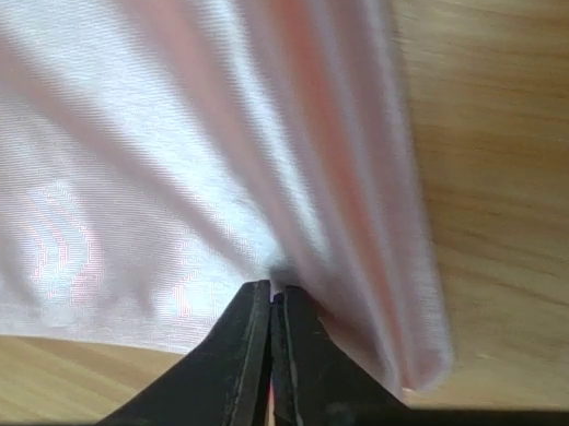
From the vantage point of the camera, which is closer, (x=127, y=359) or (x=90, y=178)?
(x=90, y=178)

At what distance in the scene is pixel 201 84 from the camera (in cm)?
13.6

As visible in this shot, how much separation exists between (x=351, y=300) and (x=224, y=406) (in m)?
0.064

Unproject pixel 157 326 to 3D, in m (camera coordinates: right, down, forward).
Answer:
(-0.034, 0.030, 0.186)

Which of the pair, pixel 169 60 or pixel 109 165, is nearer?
pixel 169 60

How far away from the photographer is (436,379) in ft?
0.484

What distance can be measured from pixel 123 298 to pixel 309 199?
7.4cm

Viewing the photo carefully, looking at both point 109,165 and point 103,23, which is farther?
point 109,165

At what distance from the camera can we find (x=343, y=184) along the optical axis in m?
0.130

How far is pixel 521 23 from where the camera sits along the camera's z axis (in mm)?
103

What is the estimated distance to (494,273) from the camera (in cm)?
12.8

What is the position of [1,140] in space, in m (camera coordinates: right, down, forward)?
(-0.071, -0.018, 0.175)

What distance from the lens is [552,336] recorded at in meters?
0.130

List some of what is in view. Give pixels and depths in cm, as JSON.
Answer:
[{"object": "cloth", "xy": [73, 122], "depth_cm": 15.9}]

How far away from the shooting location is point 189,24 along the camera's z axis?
12.9cm

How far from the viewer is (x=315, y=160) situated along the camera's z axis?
0.131 m

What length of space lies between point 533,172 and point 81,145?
10.0 centimetres
